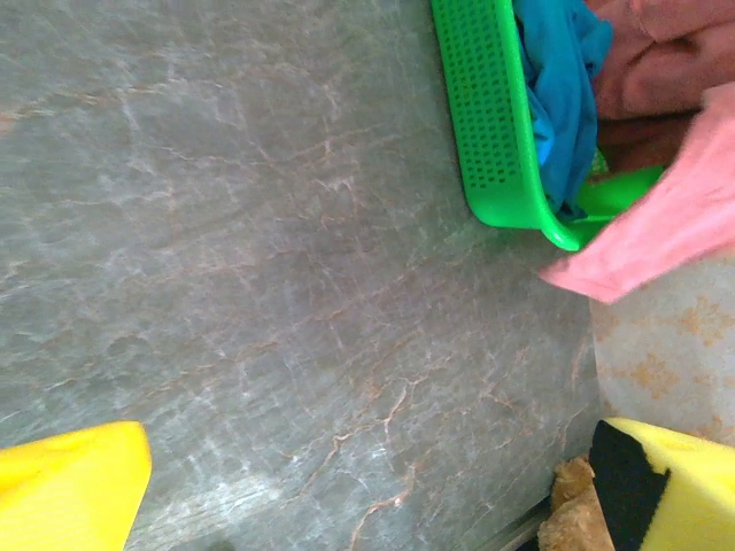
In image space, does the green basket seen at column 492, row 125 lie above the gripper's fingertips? Yep.
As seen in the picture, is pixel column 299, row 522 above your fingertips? Nope.
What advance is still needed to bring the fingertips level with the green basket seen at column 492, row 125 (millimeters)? Approximately 319 mm.
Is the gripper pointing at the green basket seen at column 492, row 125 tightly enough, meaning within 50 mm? Nope.
